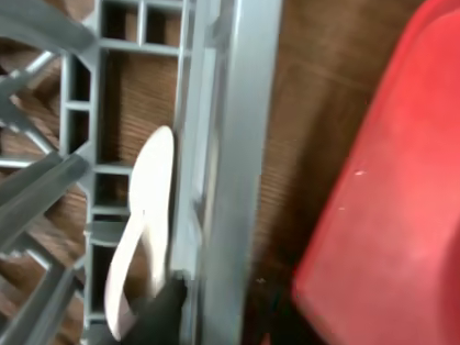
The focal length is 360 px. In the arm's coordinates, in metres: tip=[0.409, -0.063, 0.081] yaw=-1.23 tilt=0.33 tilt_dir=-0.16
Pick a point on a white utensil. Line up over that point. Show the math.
White utensil: pixel (149, 201)
Going straight down, the gripper lands at: (223, 288)
Offset right in the image: about -0.020 m
Offset up in the image: about 0.015 m
Image right, in the arm's axes = (cos(yaw), sin(yaw)) = (cos(-1.23), sin(-1.23)) = (0.334, -0.942)
Image up, in the arm's axes = (-sin(yaw), cos(yaw)) = (0.942, 0.334)
Move = offset right * image right + offset up * image up = -0.020 * (0.334, -0.942) + 0.015 * (0.942, 0.334) = (0.007, 0.024) m
Goal = tip + move = (0.409, -0.063) + (0.007, 0.024) = (0.416, -0.039) m
Length of the move = sqrt(0.007^2 + 0.024^2) = 0.025 m
Lined up already (within 0.02 m)? 0.025 >= 0.02, so no
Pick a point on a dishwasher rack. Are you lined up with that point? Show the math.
Dishwasher rack: pixel (238, 95)
Going straight down, the gripper lands at: (223, 288)
Offset right in the image: about -0.002 m
Offset up in the image: about 0.051 m
Image right, in the arm's axes = (cos(yaw), sin(yaw)) = (cos(-1.23), sin(-1.23)) = (0.334, -0.942)
Image up, in the arm's axes = (-sin(yaw), cos(yaw)) = (0.942, 0.334)
Move = offset right * image right + offset up * image up = -0.002 * (0.334, -0.942) + 0.051 * (0.942, 0.334) = (0.047, 0.019) m
Goal = tip + move = (0.409, -0.063) + (0.047, 0.019) = (0.456, -0.044) m
Length of the move = sqrt(0.047^2 + 0.019^2) = 0.051 m
Lined up (within 0.02 m)? 0.051 >= 0.02, so no
